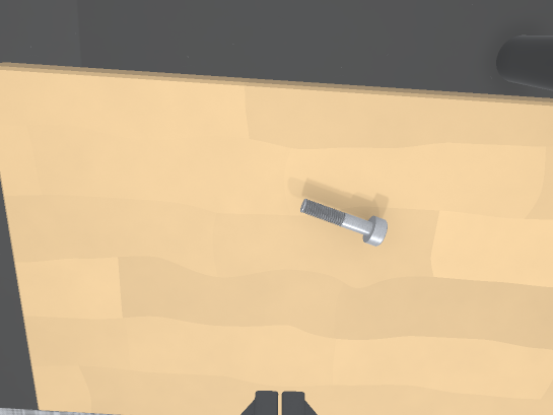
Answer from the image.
If I drew a straight line from point [142, 108] to point [475, 329], how long would it be, in meters?
0.287 m
In this picture, how far from the camera is the bolt @ [350, 221], in meters?
0.293 m
what is distance of point [240, 139] to the camera
Measure in meters.
0.288 m
Report the depth value at point [291, 274]. Measure in meters.
0.323 m
How far off is point [475, 329] from whoever took this picture, in meters?
0.340 m
Distance to point [404, 290] exceeds distance to point [344, 110] by how much, in meters?
0.048 m
Find the depth of point [142, 108]. Measure in meters.
0.281 m
what depth is point [19, 181] at
Measure in meters.
0.298 m
